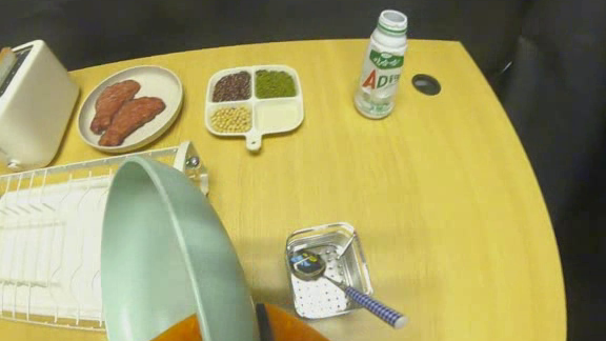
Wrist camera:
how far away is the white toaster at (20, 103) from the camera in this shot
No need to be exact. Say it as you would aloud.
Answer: Thirty-nine centimetres
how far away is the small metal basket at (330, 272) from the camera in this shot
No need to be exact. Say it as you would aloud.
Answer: Forty centimetres
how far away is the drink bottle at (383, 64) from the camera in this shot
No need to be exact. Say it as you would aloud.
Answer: Forty-three centimetres
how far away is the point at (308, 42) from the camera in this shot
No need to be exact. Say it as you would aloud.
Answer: Sixty-five centimetres
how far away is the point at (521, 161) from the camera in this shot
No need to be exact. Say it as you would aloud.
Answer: Fifty centimetres
